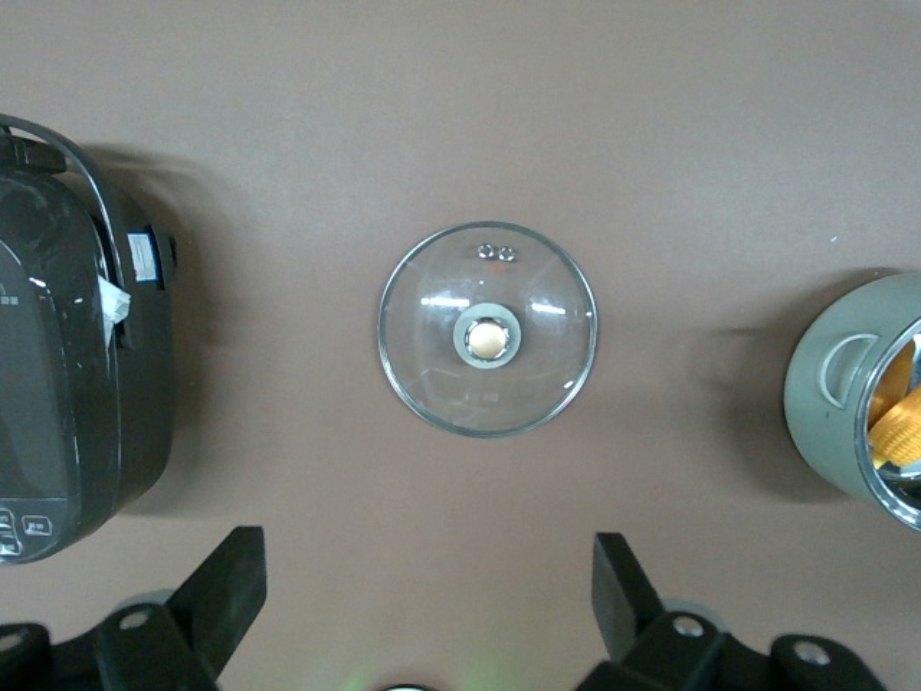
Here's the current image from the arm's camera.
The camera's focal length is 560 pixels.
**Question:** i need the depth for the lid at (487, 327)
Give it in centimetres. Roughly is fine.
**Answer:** About 56 cm.

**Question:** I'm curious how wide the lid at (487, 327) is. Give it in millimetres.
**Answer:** About 238 mm.

